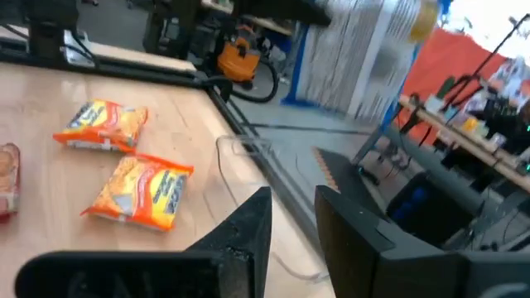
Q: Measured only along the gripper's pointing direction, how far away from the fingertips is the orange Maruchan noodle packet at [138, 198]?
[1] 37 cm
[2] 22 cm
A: 2
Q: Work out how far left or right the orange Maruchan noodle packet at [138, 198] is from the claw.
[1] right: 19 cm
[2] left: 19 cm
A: 2
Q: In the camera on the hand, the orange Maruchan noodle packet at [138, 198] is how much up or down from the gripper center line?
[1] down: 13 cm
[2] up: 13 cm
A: 1
